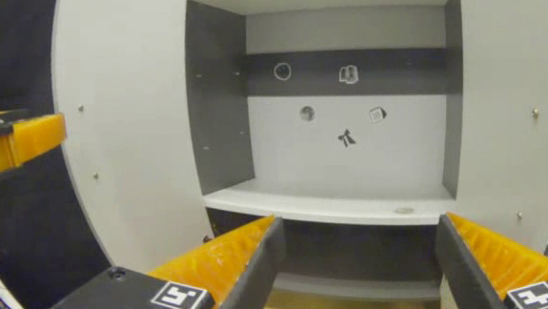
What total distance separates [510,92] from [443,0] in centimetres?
43.3

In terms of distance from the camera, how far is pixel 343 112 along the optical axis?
0.757 m

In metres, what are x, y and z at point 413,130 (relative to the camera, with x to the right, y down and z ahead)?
(0.347, -0.063, 0.706)

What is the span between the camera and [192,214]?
0.613 metres

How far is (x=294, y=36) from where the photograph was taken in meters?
0.729

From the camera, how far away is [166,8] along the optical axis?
17.65 inches

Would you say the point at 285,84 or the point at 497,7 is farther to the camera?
the point at 285,84

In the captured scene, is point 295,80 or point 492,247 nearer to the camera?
point 492,247

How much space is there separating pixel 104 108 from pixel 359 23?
0.600 metres

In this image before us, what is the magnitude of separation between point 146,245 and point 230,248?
428 mm

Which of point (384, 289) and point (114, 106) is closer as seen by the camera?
point (114, 106)

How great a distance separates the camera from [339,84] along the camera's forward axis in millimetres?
733

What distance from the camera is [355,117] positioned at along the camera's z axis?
751 millimetres

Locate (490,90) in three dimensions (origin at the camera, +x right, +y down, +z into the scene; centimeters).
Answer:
(23.2, -7.3, 26.2)

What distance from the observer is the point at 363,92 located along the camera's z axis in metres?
0.719

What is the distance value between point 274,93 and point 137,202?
498mm

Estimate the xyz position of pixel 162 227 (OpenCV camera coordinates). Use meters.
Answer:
(-0.209, 0.154, 0.522)

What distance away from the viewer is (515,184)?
8.21 inches

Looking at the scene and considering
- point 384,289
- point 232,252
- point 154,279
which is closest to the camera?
point 154,279

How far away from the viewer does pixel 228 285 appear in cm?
10.3

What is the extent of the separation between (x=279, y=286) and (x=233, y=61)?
2.099ft

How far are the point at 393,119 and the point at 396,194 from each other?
21.4 centimetres

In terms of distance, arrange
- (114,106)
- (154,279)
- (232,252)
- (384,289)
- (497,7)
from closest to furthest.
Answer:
1. (154,279)
2. (232,252)
3. (497,7)
4. (114,106)
5. (384,289)
